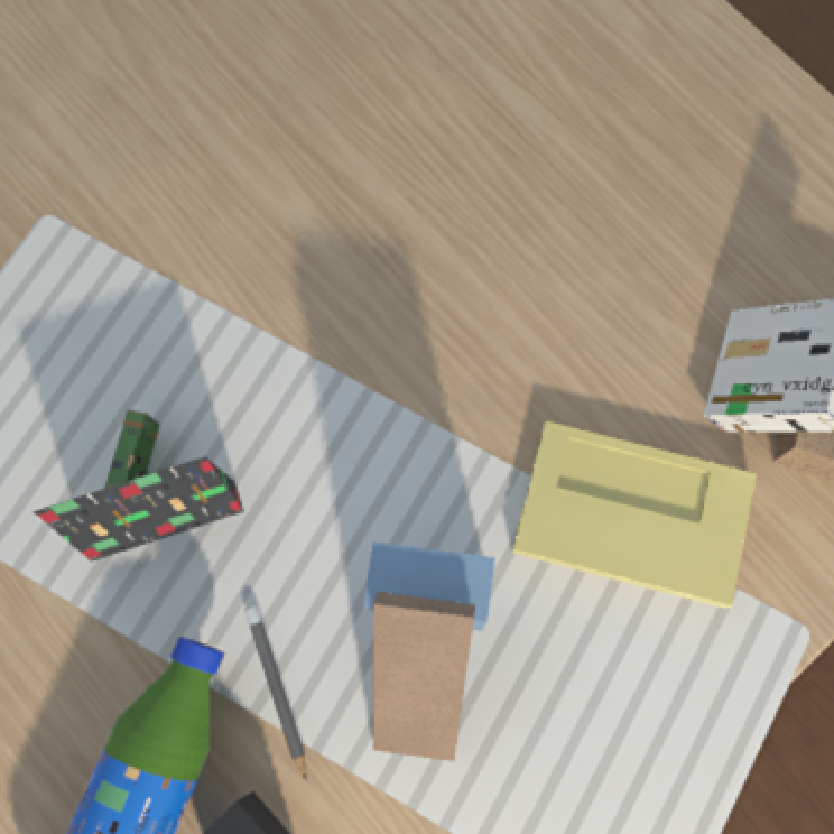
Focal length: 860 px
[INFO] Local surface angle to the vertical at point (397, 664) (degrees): 34
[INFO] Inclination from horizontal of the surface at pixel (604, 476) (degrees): 0
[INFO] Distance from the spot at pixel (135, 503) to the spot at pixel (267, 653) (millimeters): 126
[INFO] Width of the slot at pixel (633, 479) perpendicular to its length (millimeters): 36
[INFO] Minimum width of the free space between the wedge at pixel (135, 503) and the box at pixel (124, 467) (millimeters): 7
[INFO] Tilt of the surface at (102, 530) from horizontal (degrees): 73
